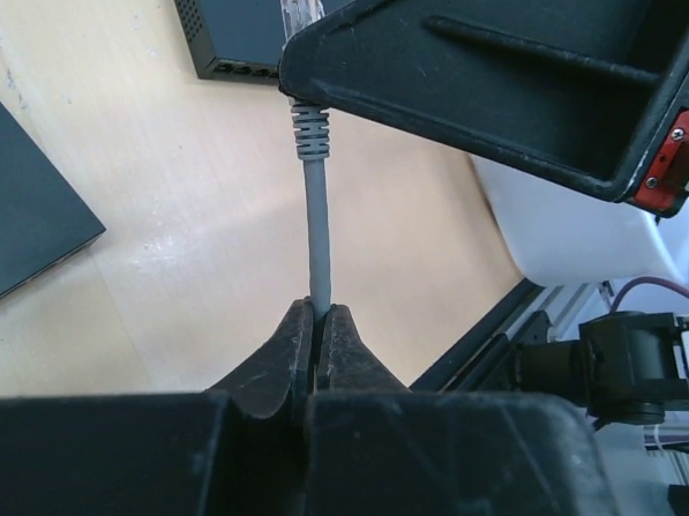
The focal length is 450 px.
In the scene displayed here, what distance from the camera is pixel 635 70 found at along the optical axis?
0.09 m

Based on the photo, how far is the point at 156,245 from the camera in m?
0.24

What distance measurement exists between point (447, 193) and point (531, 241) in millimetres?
110

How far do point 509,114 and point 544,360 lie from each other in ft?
1.24

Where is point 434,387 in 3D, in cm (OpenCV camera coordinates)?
(7.4, 10.6, 36.8)

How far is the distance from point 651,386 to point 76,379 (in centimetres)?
37.9

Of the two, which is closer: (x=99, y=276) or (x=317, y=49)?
(x=317, y=49)

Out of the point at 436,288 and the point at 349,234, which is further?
the point at 436,288

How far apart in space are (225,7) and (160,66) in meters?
0.06

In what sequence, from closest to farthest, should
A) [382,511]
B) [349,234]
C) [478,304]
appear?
[382,511] → [349,234] → [478,304]

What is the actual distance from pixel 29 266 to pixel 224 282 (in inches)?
4.04

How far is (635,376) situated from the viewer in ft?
1.13

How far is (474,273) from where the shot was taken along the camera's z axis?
17.88 inches

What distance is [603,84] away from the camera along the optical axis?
0.312 feet

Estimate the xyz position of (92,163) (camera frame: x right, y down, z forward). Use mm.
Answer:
(-129, -48, 228)

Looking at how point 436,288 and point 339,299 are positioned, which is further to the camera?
point 436,288

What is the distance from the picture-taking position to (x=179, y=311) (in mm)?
240

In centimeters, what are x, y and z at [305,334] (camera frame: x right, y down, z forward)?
(-1.0, 1.9, 11.2)

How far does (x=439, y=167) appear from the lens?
17.94 inches

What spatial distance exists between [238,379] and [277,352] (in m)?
0.02

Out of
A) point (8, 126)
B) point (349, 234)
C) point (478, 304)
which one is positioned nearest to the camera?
point (8, 126)

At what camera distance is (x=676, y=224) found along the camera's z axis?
0.56 meters

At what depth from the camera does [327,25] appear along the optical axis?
0.10m
